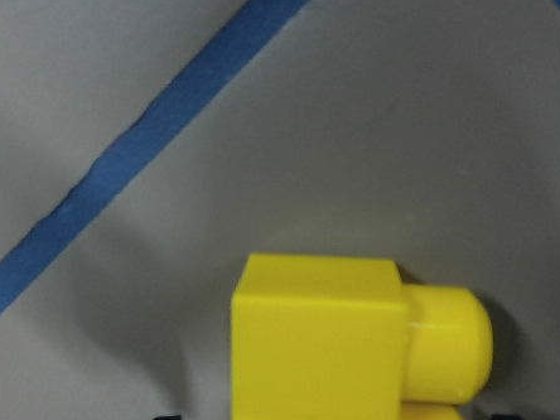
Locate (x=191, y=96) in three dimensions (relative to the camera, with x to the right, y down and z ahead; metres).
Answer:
(-0.022, -0.028, 0.148)

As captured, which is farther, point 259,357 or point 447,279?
point 447,279

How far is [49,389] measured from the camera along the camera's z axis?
0.555 ft

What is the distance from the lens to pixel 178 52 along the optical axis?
0.145m

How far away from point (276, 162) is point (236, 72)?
0.024 metres

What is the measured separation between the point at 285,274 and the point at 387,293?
2.5 cm

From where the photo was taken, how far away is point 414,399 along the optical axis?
0.446 ft

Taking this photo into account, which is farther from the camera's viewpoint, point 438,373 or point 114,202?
point 114,202

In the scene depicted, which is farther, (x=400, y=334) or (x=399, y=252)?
(x=399, y=252)

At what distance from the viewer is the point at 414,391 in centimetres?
13.2

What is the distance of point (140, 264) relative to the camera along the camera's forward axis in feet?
0.520

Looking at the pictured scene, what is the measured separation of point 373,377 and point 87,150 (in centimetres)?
9.1

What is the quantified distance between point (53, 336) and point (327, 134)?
95 mm

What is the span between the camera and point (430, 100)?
0.142 metres

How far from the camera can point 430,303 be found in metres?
0.133

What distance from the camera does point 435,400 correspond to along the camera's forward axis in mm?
136

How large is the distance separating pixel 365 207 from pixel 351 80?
1.26 inches

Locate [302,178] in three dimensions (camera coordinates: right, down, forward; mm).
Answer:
(6, -8, 150)

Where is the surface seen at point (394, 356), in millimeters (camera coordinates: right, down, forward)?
(25, 32, 126)

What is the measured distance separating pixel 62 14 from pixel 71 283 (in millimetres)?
70

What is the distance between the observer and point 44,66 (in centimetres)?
14.9
